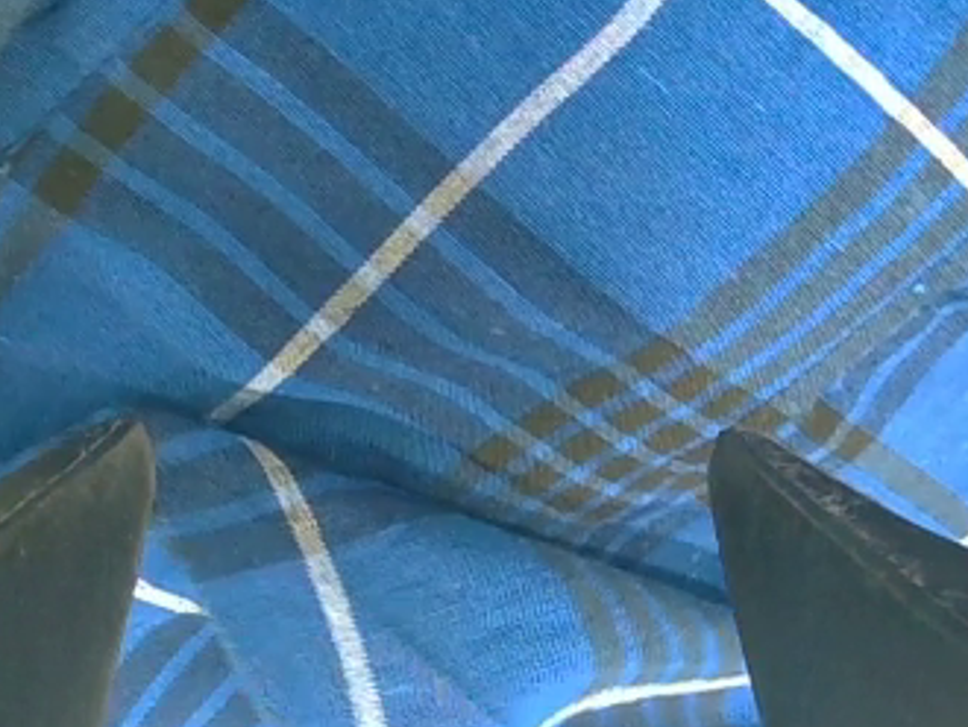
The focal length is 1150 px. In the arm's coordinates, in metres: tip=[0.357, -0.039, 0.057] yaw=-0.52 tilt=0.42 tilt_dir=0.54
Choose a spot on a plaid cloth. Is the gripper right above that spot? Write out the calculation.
Plaid cloth: pixel (450, 60)
Where the gripper would land: (397, 371)
Gap right in the picture: about 0.008 m
Gap up in the picture: about 0.046 m
Picture right, in the arm's axes = (cos(yaw), sin(yaw)) = (cos(-0.52), sin(-0.52)) = (0.868, -0.497)
Picture up, in the arm's axes = (-sin(yaw), cos(yaw)) = (0.497, 0.868)
Move = gap right * picture right + gap up * picture up = 0.008 * (0.868, -0.497) + 0.046 * (0.497, 0.868) = (0.030, 0.036) m
Goal = tip + move = (0.357, -0.039) + (0.030, 0.036) = (0.387, -0.003) m
Length of the move = sqrt(0.030^2 + 0.036^2) = 0.047 m
Lined up (within 0.02 m)? 0.047 >= 0.02, so no
